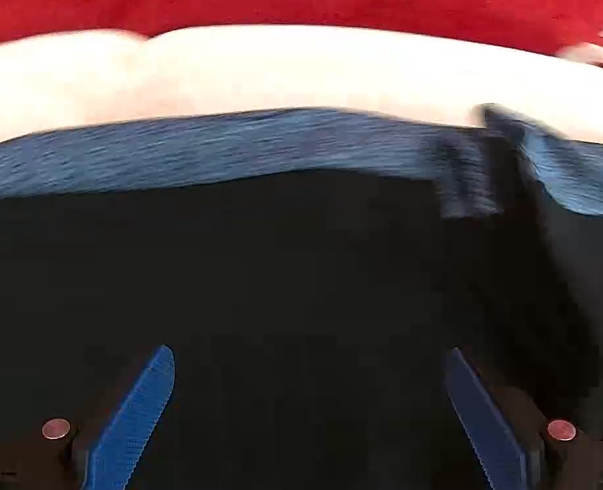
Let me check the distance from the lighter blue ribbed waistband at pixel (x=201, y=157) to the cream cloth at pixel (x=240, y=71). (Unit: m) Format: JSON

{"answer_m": 0.081}

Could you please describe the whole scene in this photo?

A black garment with a blue band along its edge fills most of the view, with a fold toward the right. Beyond it are a pale cream strip and a red area at the top. Two blue gripper fingers reach in from the bottom, with a round reddish dot beside each.

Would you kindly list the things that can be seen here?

Black garment with blue band, cream strip, red area, two gripper fingers

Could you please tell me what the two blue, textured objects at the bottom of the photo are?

The gripper's fingers

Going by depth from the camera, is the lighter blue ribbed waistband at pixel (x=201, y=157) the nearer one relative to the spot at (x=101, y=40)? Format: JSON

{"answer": true}

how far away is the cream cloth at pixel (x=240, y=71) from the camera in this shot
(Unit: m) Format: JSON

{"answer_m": 0.212}

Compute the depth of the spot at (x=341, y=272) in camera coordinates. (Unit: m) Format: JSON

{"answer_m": 0.167}

